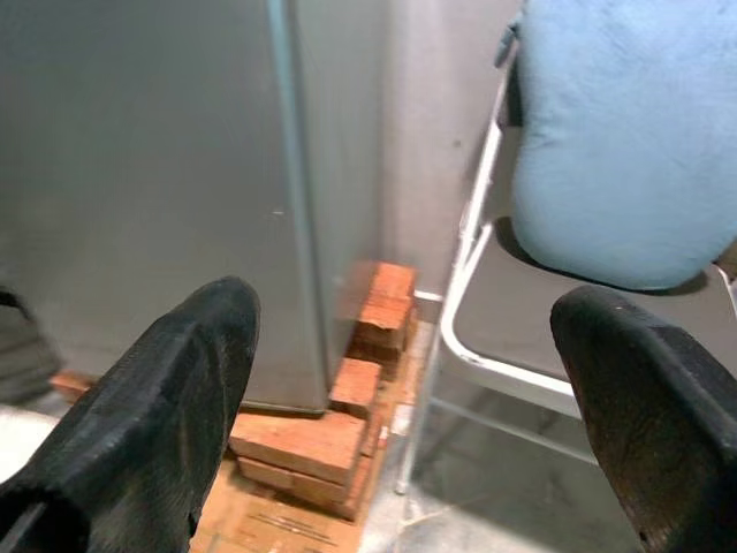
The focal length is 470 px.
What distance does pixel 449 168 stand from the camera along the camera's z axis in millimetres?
923

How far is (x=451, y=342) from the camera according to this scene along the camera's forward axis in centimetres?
59.8

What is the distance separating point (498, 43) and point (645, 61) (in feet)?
0.862

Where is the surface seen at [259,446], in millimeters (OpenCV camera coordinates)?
(-170, 276, 723)

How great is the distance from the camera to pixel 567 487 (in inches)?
33.55

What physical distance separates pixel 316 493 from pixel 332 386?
18.4 centimetres

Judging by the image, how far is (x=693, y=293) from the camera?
65.7cm

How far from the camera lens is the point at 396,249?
3.531ft

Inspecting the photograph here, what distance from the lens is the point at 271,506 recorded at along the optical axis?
0.822m

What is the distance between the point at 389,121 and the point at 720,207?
552 mm

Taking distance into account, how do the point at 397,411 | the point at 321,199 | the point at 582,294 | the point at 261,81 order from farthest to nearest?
the point at 397,411
the point at 321,199
the point at 261,81
the point at 582,294

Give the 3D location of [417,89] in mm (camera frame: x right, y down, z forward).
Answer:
(92, -337, 854)

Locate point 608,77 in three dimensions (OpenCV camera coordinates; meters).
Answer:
(0.311, -0.250, 0.592)

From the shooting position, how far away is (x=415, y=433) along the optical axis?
0.809 m

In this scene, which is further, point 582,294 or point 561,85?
point 561,85

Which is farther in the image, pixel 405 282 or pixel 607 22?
pixel 405 282

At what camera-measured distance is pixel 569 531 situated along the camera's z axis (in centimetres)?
79.8

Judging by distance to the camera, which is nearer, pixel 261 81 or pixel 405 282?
pixel 261 81

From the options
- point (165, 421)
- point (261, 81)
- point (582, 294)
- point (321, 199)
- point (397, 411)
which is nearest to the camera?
point (165, 421)

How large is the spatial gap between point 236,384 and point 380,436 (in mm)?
889

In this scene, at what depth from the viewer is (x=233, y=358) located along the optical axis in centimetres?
8.6

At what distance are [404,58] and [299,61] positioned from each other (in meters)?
0.444

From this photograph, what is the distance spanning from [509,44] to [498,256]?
1.041 feet
